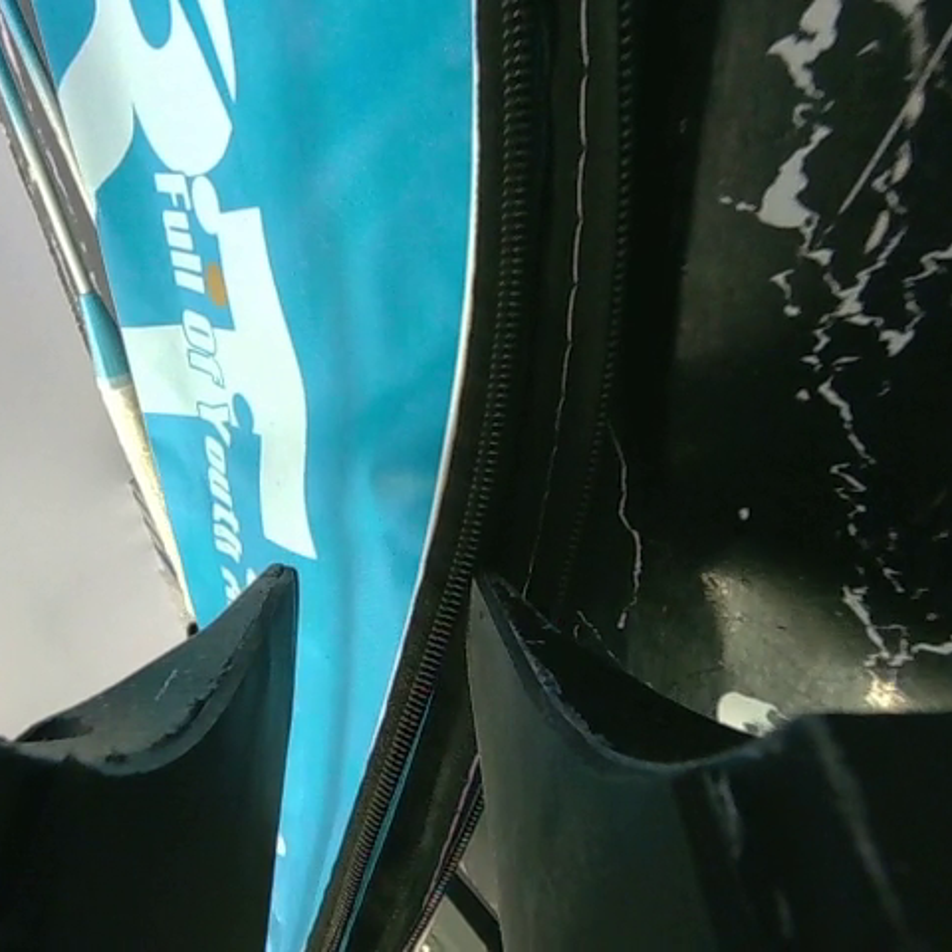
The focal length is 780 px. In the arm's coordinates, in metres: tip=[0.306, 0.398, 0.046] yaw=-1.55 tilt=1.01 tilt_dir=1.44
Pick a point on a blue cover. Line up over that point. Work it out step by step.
Blue cover: pixel (274, 147)
Spot straight below the gripper: (519, 519)
Offset right in the image ≈ -0.061 m
Offset up in the image ≈ 0.061 m
Image right, in the arm's axes = (cos(yaw), sin(yaw)) = (cos(-1.55), sin(-1.55)) = (0.021, -1.000)
Image up, in the arm's axes = (-sin(yaw), cos(yaw)) = (1.000, 0.021)
Move = offset right × image right + offset up × image up = -0.061 × (0.021, -1.000) + 0.061 × (1.000, 0.021) = (0.060, 0.062) m
New position = tip + move = (0.306, 0.398) + (0.060, 0.062) = (0.366, 0.460) m
Length of the move = √(0.060² + 0.062²) = 0.086 m
Already lined up (within 0.02 m)? 0.086 ≥ 0.02, so no
